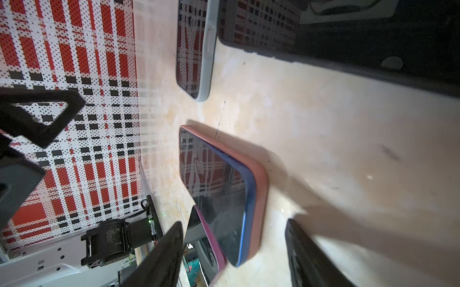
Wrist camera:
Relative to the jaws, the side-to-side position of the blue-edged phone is 0.9 centimetres to the left.
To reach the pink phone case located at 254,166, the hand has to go right.
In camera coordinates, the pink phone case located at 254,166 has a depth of 10.8 centimetres.
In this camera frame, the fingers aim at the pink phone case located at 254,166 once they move up.
